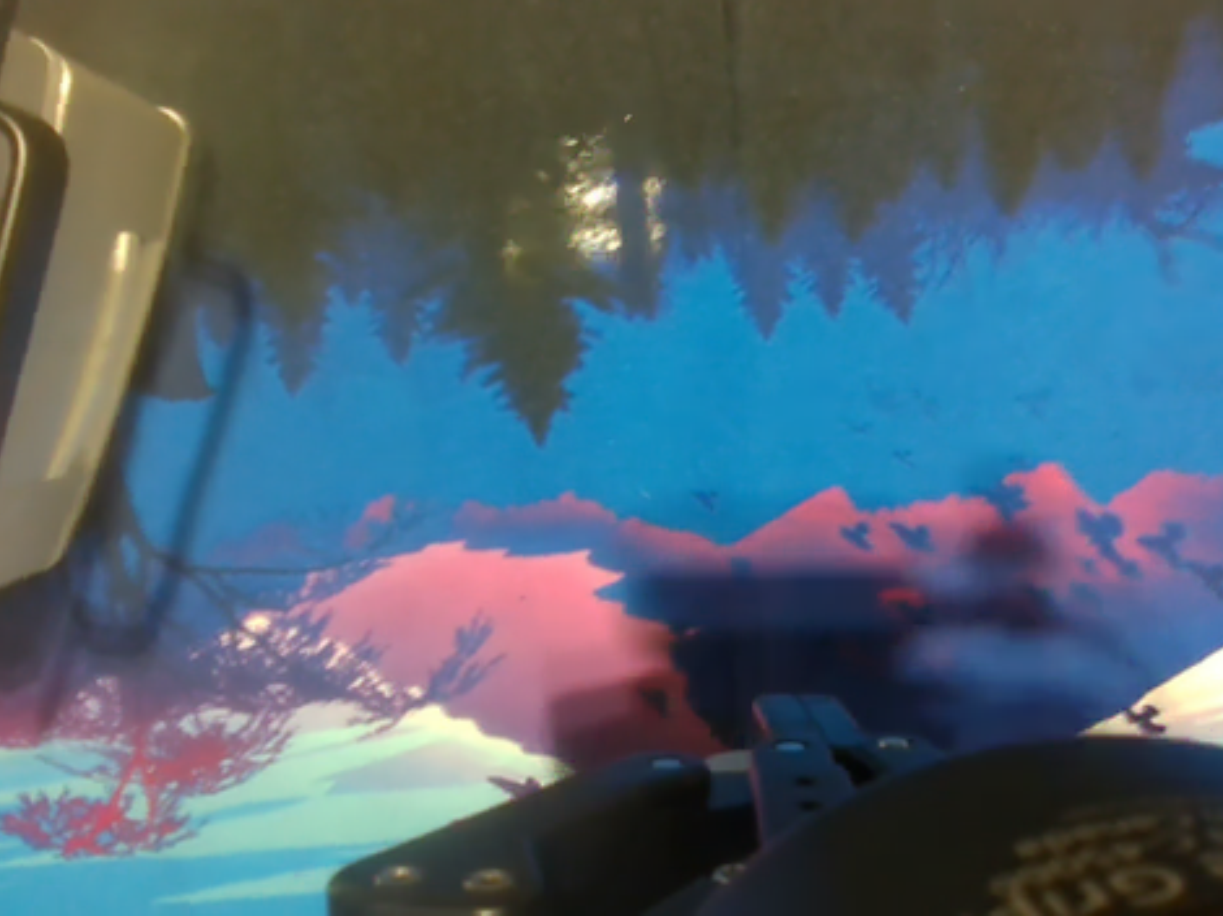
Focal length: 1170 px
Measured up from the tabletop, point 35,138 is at 0.161m.
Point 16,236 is 0.161m above the tabletop.
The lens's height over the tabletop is 0.420m.
